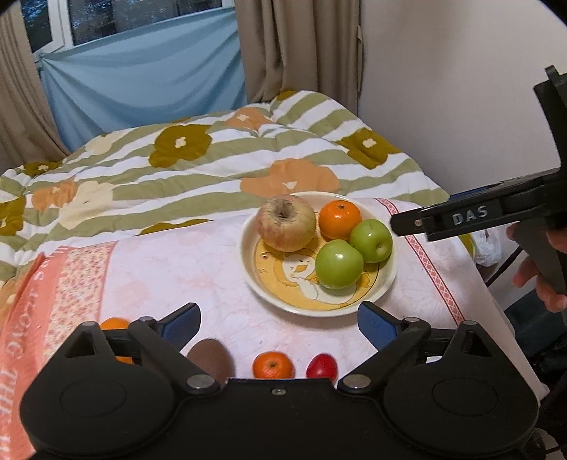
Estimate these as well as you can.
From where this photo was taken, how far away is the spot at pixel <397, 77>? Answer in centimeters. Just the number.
93.8
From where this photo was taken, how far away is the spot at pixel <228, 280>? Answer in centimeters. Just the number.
32.5
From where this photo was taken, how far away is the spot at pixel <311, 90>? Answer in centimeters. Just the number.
118.2
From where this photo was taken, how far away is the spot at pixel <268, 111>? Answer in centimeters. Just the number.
115.3
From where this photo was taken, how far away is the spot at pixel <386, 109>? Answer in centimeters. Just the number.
111.0
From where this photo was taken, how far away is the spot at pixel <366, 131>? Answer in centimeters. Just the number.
92.9
